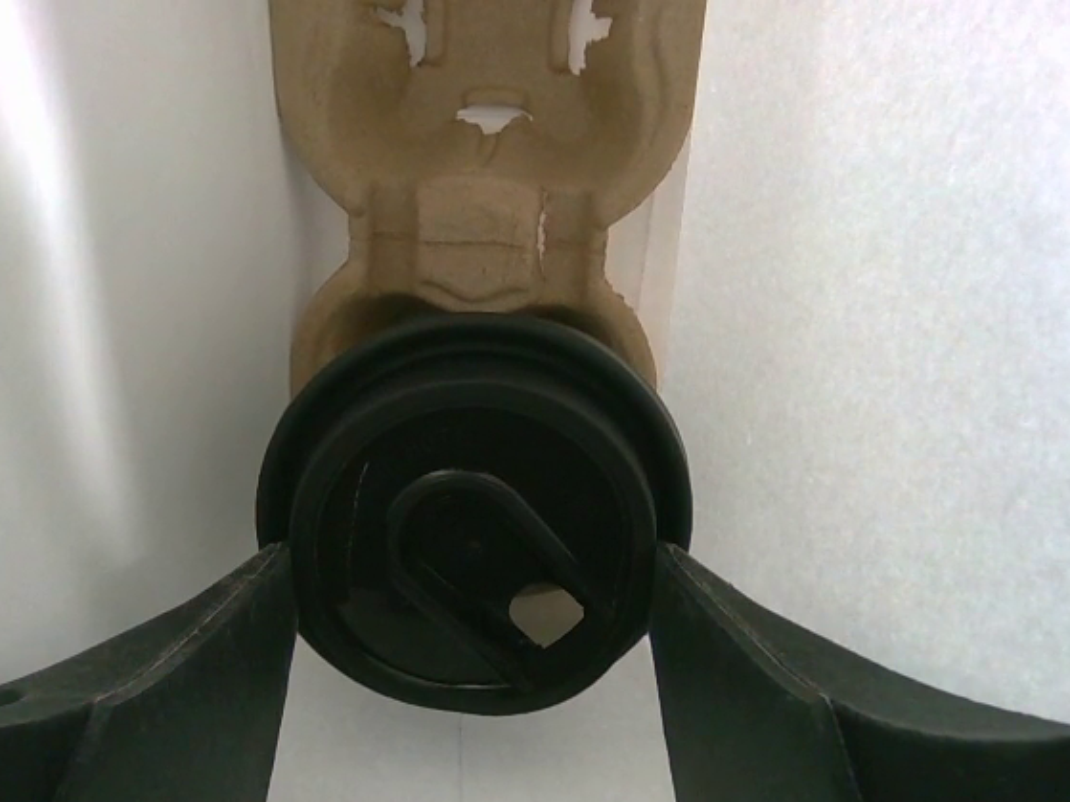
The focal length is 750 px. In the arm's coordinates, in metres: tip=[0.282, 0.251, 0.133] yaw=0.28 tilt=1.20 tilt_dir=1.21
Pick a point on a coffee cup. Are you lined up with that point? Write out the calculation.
Coffee cup: pixel (477, 513)
Where the gripper would land if it went straight down: (474, 564)
Error right in the image ≈ -0.007 m
Error up in the image ≈ 0.011 m
Image right, in the arm's axes = (cos(yaw), sin(yaw)) = (cos(0.28), sin(0.28)) = (0.961, 0.276)
Image up, in the arm's axes = (-sin(yaw), cos(yaw)) = (-0.276, 0.961)
Move = error right * image right + error up * image up = -0.007 * (0.961, 0.276) + 0.011 * (-0.276, 0.961) = (-0.010, 0.009) m
Target = tip + move = (0.282, 0.251) + (-0.010, 0.009) = (0.272, 0.260) m
Distance to move = sqrt((-0.010)^2 + 0.009^2) = 0.013 m
Lined up (within 0.02 m)? 0.013 < 0.02, so yes
